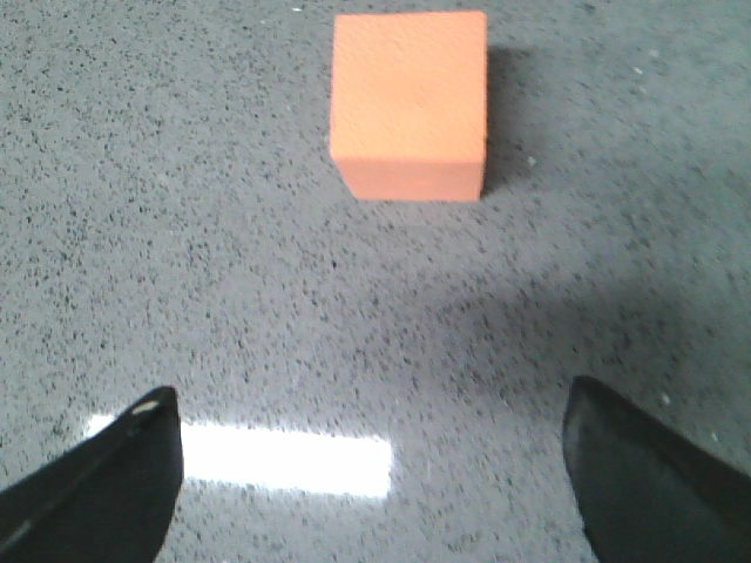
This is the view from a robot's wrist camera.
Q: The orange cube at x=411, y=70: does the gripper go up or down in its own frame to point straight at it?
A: up
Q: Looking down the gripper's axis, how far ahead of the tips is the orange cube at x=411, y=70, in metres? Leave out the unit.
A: 0.142
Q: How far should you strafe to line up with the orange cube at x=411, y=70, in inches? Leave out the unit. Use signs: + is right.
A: 0.4
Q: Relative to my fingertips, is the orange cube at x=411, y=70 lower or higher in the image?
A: higher
